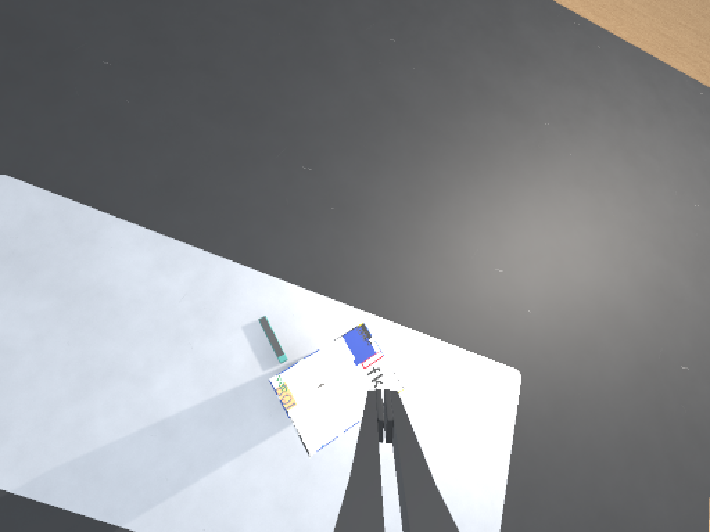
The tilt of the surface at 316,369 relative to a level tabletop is 0°.
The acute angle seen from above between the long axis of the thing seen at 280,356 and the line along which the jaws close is 57°.
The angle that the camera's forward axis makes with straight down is 21°.
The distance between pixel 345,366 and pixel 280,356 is 0.156 m.
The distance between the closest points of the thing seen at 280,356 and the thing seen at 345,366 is 0.010 m.
